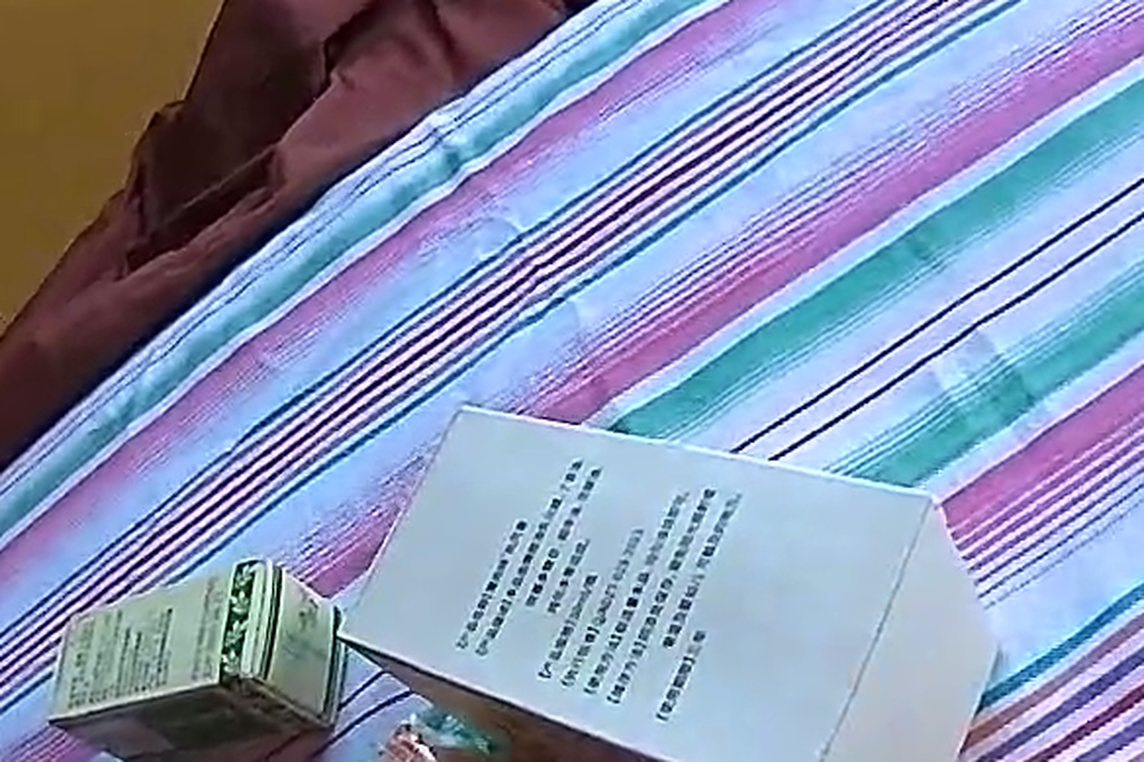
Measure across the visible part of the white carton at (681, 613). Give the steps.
Physical span ≈ 10.7 cm
Edges: (403, 511), (969, 720)
Span in pixels = √((969 - 403)² + (720 - 511)²) = 603 px
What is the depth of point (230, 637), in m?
0.264
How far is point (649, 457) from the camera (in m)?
0.197
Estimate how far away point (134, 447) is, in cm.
37.7
